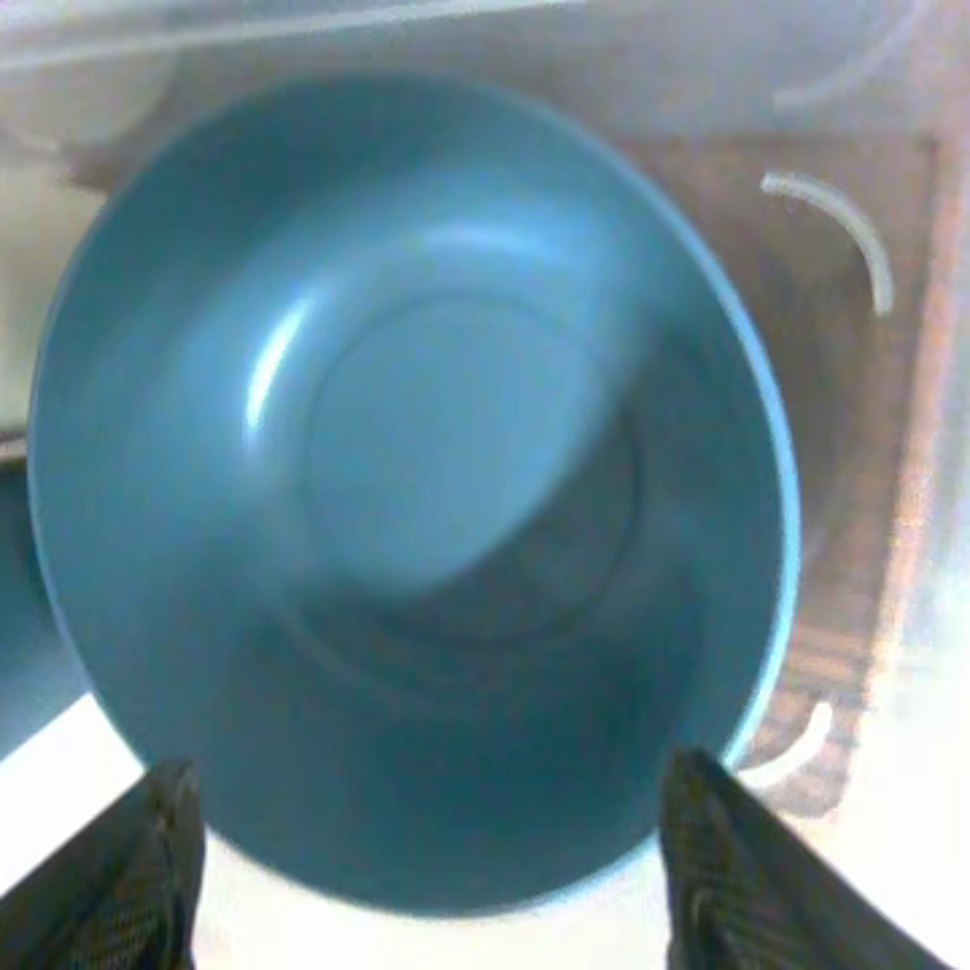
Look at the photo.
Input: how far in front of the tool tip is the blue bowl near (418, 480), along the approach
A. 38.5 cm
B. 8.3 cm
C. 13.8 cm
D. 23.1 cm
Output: C.
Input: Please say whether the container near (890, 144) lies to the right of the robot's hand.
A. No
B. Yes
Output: B.
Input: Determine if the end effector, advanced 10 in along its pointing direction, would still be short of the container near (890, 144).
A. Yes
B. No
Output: B.
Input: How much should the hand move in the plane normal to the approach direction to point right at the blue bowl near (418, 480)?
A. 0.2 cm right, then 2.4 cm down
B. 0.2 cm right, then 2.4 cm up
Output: A.
